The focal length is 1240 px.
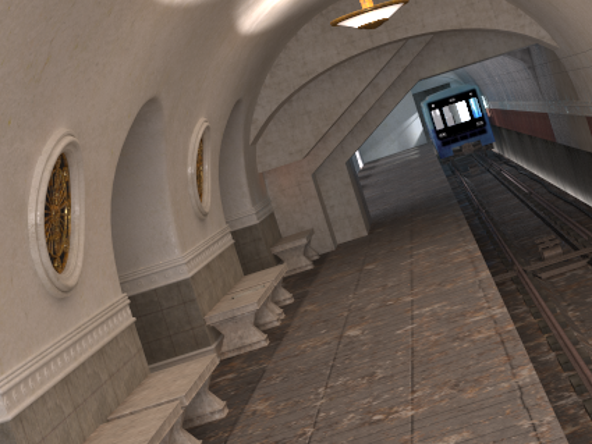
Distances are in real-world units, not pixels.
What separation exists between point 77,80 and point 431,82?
5014 cm

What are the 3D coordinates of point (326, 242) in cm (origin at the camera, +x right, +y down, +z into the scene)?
(54, 36, 2169)

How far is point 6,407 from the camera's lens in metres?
7.67

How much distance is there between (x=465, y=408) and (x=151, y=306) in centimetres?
603

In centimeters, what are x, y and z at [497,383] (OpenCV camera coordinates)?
(142, 113, 866)

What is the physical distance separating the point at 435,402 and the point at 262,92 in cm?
1177

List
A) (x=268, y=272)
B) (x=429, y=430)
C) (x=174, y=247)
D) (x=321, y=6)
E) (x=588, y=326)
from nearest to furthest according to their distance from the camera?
(x=429, y=430) → (x=174, y=247) → (x=588, y=326) → (x=268, y=272) → (x=321, y=6)

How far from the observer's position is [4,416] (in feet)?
25.1

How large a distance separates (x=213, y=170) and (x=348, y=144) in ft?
20.5

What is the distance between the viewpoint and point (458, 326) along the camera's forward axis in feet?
36.6

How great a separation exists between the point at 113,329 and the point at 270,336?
4.17 metres

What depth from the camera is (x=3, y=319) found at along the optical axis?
7984 mm

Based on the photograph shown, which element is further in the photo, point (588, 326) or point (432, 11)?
point (432, 11)

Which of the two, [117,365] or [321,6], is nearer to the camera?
[117,365]

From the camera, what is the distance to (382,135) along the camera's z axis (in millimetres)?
57468

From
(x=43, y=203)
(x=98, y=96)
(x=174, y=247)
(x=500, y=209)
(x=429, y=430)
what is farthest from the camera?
(x=500, y=209)

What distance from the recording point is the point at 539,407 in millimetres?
7714

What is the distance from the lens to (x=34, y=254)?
28.5 ft

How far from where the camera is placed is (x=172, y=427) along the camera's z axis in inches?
356

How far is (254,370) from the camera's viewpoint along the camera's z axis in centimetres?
1238

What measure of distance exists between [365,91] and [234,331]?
859cm

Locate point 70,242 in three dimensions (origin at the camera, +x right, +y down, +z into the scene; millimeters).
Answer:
(-1703, 152, 9599)

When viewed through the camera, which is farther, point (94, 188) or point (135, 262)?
point (135, 262)
